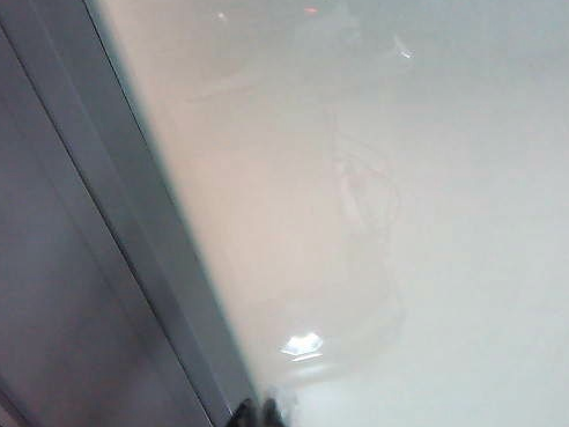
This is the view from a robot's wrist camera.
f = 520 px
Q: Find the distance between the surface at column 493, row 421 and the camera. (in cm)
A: around 49 centimetres
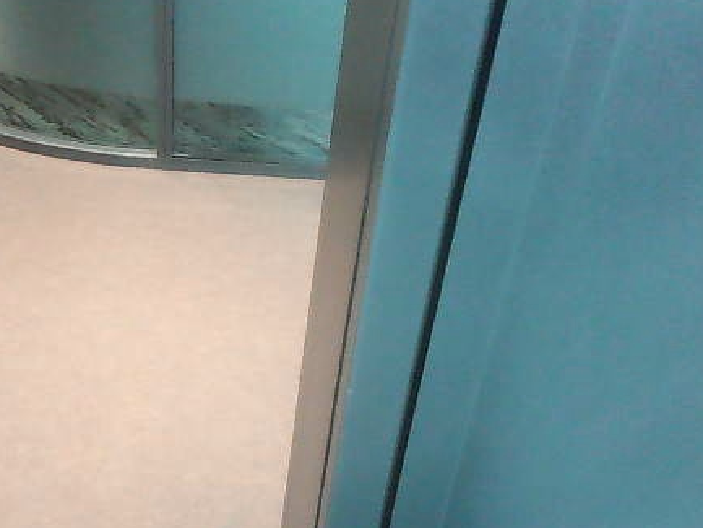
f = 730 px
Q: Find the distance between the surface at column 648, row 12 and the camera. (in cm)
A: around 22 centimetres
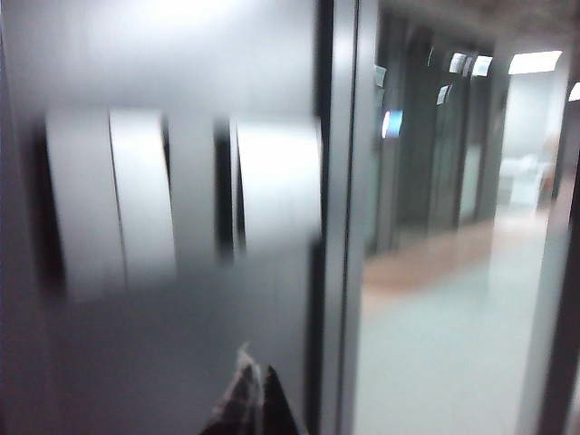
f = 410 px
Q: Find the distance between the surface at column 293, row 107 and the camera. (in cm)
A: around 28 centimetres
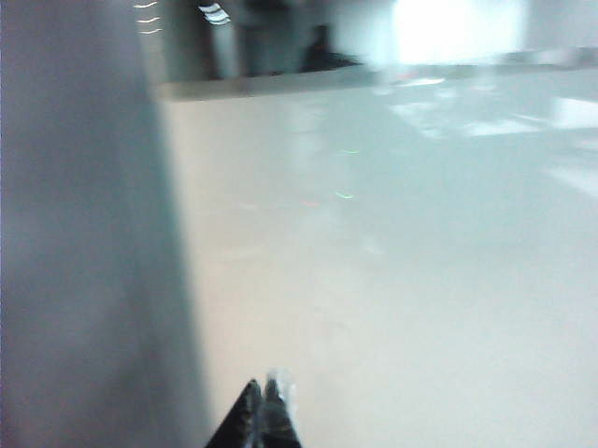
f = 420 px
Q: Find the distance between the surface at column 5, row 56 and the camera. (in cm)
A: around 39 centimetres
